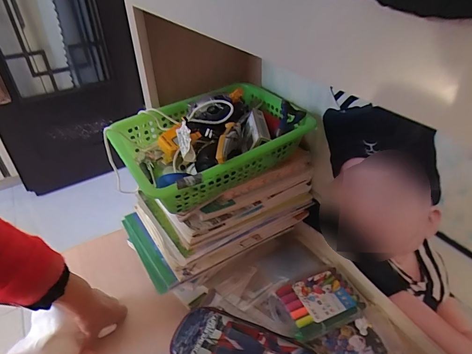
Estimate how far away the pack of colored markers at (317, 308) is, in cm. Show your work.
Edge pixels: (290, 317), (353, 288)
Physical size ≈ 12.3 cm
Size in pixels = √((353 − 290)² + (317 − 288)²) = 69 px
Focal length ≈ 330 px
Distance from the camera = focal length × physical size / size in pixels = 330 × 12.3 / 69 = 58.8 cm
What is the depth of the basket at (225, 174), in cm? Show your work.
Edge pixels: (147, 195), (312, 115)
Physical size ≈ 30.9 cm
Size in pixels = √((312 − 147)² + (195 − 115)²) = 183 px
Distance from the camera = focal length × physical size / size in pixels = 330 × 30.9 / 183 = 55.7 cm
